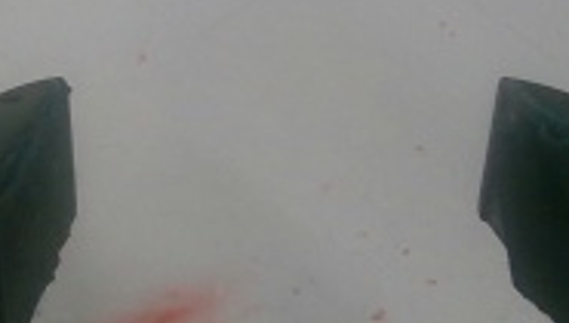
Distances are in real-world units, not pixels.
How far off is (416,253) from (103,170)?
0.319 feet

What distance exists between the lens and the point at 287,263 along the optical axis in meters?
0.190

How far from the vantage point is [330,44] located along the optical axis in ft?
0.847

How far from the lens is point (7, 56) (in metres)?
0.194

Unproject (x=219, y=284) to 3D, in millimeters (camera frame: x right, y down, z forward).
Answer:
(-17, 32, 177)

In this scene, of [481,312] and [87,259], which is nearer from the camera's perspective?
[87,259]

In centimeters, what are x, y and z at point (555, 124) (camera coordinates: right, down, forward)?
(3.4, -0.5, 8.7)

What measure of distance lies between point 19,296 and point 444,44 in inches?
9.55

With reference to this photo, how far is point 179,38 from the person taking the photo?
22.8 cm

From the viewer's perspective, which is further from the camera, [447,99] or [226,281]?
[447,99]

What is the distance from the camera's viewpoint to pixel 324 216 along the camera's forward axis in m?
0.204

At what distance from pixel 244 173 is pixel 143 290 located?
0.051 m

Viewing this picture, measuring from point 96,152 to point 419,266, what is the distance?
10.1 cm

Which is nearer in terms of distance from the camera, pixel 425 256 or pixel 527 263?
pixel 527 263

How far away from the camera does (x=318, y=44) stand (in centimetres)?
25.5

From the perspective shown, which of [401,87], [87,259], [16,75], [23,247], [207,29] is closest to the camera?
[23,247]

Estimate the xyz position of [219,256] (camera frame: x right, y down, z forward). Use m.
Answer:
(-0.018, 0.025, 0.182)

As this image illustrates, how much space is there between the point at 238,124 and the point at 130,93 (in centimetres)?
3.6

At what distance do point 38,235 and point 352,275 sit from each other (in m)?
0.126

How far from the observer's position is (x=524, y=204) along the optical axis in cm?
9.3

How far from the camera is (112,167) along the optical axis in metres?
0.185

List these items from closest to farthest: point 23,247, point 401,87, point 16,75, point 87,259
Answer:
1. point 23,247
2. point 87,259
3. point 16,75
4. point 401,87

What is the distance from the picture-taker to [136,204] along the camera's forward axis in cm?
18.2
